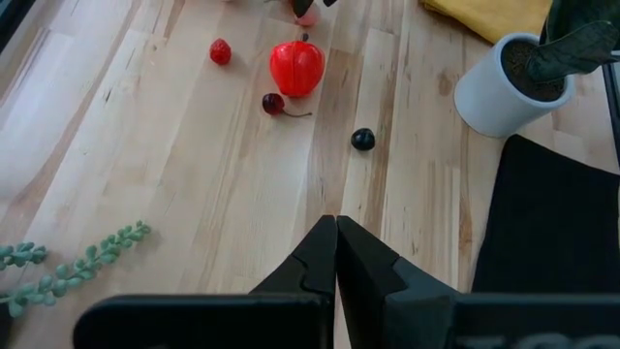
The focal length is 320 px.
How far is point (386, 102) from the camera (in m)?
0.373
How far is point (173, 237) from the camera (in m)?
0.283
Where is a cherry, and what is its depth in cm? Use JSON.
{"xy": [272, 98], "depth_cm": 32.5}
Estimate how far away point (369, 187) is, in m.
0.335
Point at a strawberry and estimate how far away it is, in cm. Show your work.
Position in the image: (220, 53)
Opposite edges: (220, 39), (220, 64)
Apparent span = 64 - 39 = 25 px
Actual span: about 2.6 cm
Distance = focal length * actual span / apparent span = 320 * 2.6 / 25 = 33.3 cm
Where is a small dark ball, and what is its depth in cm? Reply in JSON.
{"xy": [362, 139], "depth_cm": 33.0}
